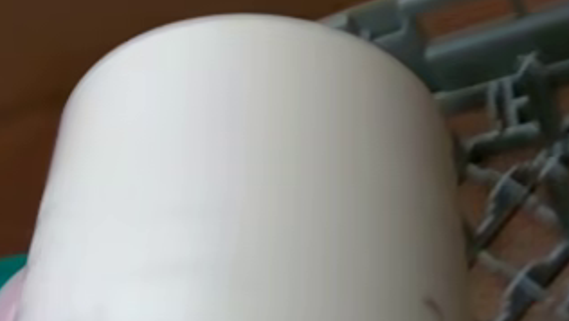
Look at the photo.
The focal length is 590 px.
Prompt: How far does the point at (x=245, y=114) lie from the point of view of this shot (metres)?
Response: 0.071 m from the camera.

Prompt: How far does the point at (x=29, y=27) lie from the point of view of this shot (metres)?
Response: 0.527 m from the camera.

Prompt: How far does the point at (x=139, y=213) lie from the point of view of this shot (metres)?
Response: 0.067 m from the camera.

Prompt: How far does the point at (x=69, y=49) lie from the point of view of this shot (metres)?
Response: 0.550 m from the camera.

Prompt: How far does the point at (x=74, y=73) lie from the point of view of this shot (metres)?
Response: 0.584 m from the camera.

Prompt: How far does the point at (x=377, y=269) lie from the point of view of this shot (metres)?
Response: 0.067 m from the camera.

